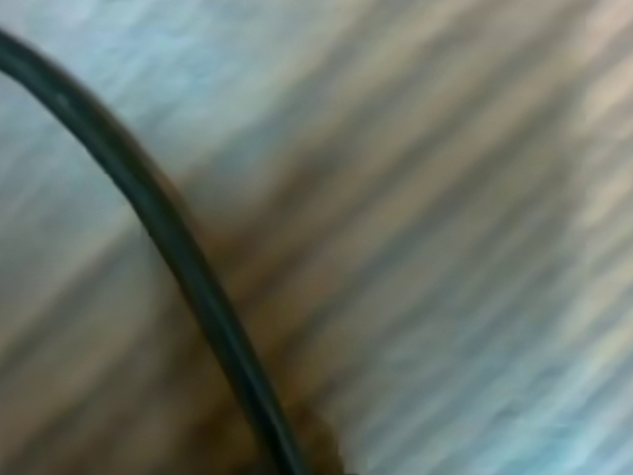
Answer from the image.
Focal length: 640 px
From the viewpoint of this photo, the spot at x=315, y=321 is 3.7 inches away.
The z-distance from the camera to the spot at x=313, y=14 is 3.5 inches.
Relative to the camera, the spot at x=630, y=73 sits at a depth of 3.7 inches.
